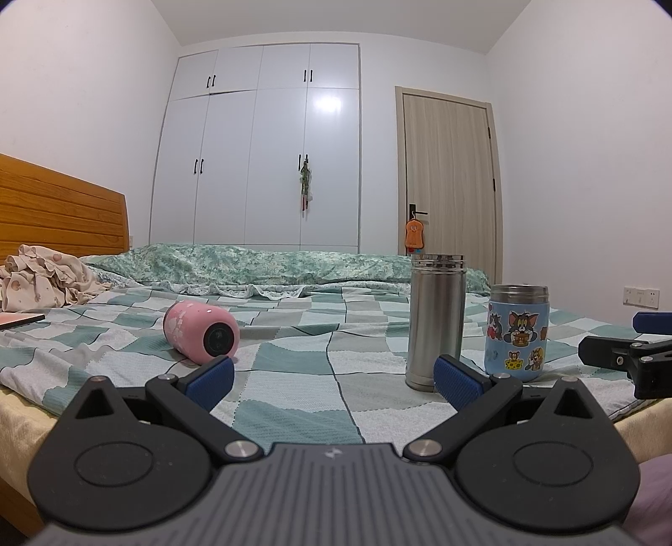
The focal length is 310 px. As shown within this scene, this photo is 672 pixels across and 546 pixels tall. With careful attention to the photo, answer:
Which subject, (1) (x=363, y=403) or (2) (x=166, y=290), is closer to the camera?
(1) (x=363, y=403)

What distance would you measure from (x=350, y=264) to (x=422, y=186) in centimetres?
149.3

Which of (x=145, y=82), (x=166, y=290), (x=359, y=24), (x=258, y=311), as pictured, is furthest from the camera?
(x=359, y=24)

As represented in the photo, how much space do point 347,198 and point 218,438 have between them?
2.378m

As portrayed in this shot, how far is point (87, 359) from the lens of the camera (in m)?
0.300

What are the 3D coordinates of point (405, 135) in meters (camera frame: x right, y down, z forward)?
(0.581, -1.184, 2.342)

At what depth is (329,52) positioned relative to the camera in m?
2.280

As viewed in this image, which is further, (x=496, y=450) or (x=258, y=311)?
(x=258, y=311)

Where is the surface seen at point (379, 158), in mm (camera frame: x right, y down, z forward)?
(355, -962, 2343)

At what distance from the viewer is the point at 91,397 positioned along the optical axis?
7.0cm

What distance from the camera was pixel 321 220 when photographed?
2344 mm

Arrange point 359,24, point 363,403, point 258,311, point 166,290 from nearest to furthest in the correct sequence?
point 363,403
point 258,311
point 166,290
point 359,24

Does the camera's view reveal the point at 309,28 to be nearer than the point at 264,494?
No

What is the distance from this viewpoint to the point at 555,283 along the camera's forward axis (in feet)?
5.690

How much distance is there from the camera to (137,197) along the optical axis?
206.6 cm

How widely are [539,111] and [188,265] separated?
8.190 feet

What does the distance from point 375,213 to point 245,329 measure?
198.0 cm

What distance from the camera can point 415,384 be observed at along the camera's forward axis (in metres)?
0.327

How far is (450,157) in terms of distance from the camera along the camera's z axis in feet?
7.755

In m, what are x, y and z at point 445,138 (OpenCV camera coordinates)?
(0.939, -1.198, 2.355)

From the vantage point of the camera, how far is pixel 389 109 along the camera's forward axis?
232.6cm

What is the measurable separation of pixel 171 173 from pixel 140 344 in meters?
2.392

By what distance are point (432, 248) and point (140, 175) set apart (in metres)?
2.423
